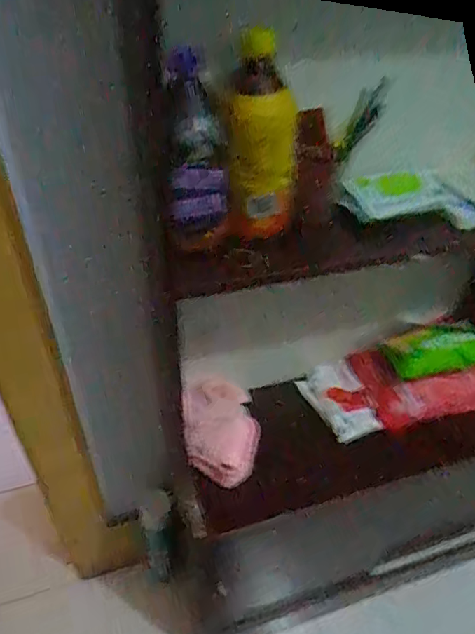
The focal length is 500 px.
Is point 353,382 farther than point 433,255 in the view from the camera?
Yes

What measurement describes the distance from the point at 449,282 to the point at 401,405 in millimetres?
241

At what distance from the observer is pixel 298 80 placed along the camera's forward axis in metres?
0.51

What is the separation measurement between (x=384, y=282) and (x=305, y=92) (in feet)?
1.38

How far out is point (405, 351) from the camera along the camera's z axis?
86.8 cm

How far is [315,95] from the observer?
21.23 inches

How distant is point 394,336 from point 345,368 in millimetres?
109

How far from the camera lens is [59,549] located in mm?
793

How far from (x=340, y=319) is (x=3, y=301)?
0.56m

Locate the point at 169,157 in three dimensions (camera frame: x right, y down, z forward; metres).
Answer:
(-0.071, -0.165, 0.515)

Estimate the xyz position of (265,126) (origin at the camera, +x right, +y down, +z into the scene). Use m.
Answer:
(0.031, -0.209, 0.545)

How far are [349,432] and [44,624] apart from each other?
22.68 inches

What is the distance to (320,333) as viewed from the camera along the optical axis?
0.90 metres

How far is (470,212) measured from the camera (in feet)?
2.11

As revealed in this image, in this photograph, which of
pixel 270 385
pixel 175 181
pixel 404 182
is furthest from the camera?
pixel 270 385

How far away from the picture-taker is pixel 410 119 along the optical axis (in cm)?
60.9

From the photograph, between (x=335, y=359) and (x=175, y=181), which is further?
(x=335, y=359)

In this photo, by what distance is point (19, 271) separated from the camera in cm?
46.7

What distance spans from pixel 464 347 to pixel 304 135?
493 millimetres

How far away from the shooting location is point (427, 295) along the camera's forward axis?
906 millimetres

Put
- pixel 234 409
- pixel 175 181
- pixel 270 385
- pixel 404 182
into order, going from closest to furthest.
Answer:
pixel 175 181
pixel 404 182
pixel 234 409
pixel 270 385

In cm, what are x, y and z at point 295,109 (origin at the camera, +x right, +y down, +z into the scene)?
(6.4, -22.8, 54.5)

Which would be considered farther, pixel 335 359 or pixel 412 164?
pixel 335 359
